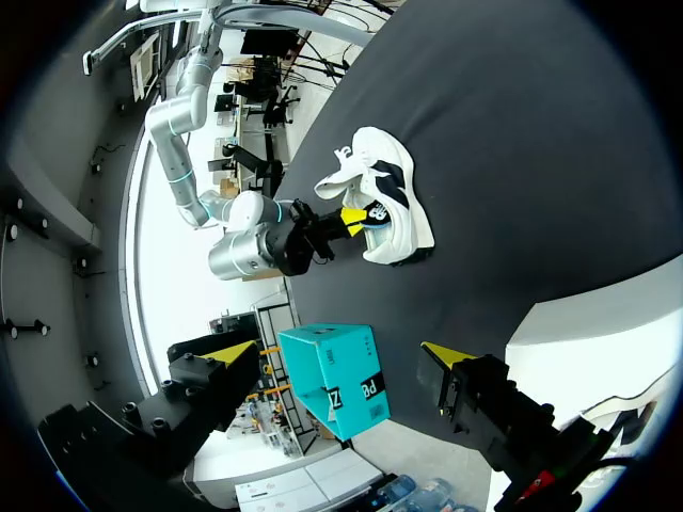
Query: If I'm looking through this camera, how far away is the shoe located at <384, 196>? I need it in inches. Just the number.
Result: 13.3
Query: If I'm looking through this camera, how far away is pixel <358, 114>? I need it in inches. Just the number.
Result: 18.8
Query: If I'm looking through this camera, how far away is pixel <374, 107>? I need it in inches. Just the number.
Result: 16.7
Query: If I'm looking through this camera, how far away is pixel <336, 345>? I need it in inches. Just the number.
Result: 19.6
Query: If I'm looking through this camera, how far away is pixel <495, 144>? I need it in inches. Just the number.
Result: 9.1
